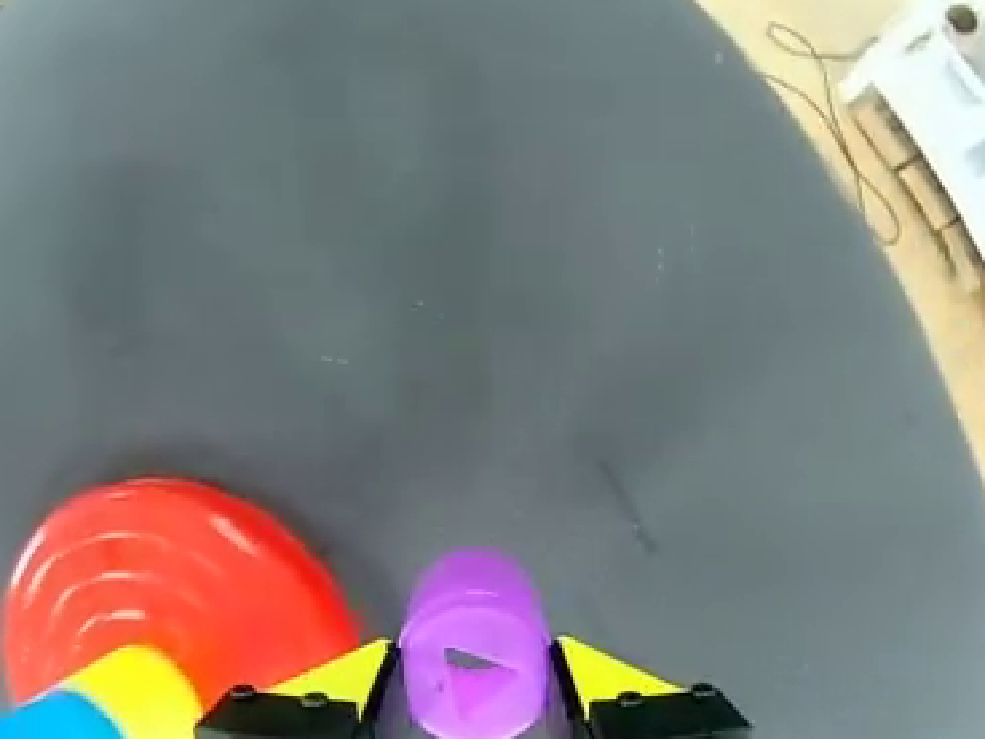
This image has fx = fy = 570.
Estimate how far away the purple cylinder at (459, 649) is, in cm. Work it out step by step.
Physical size ≈ 3.0 cm
Edges: (400, 649), (550, 649)
Size in pixels = 550 - 400 = 150 px
Distance from the camera = focal length · physical size / size in pixels = 570 · 3.0 / 150 = 11.4 cm
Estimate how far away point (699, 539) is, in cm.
21.9
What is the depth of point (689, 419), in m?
0.221
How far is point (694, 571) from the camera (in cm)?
21.8
